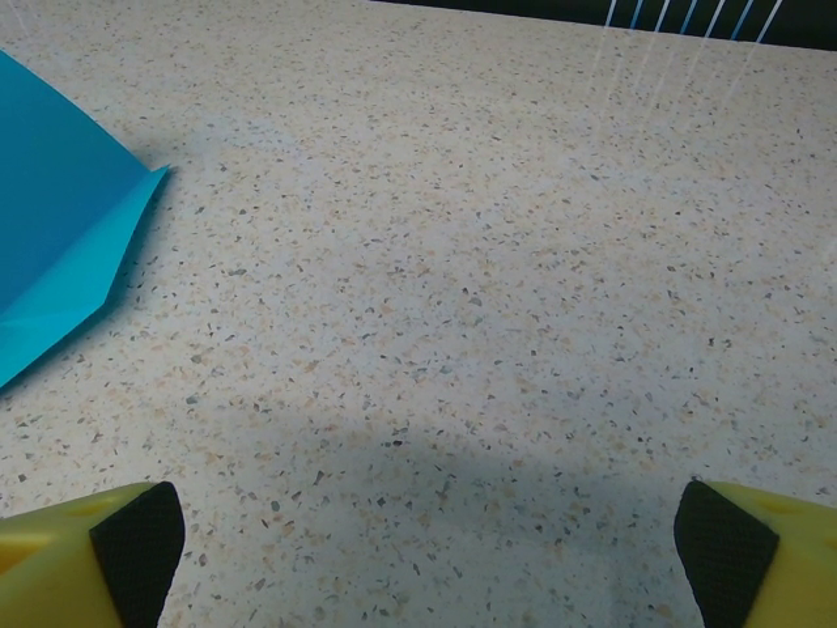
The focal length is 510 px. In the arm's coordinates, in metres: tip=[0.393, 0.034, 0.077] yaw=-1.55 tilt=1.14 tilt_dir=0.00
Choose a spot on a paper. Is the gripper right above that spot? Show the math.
Paper: at (76, 192)
Where the gripper would land: (417, 589)
Gap right in the image ≈ -0.150 m
Gap up in the image ≈ 0.151 m
Image right, in the arm's axes = (cos(yaw), sin(yaw)) = (cos(-1.55), sin(-1.55)) = (0.021, -1.000)
Image up, in the arm's axes = (-sin(yaw), cos(yaw)) = (1.000, 0.021)
Move = gap right × image right + gap up × image up = -0.150 × (0.021, -1.000) + 0.151 × (1.000, 0.021) = (0.148, 0.153) m
Target = tip + move = (0.393, 0.034) + (0.148, 0.153) = (0.541, 0.187) m
Distance to move = √(0.148² + 0.153²) = 0.213 m
Lined up (within 0.02 m)? 0.213 ≥ 0.02, so no
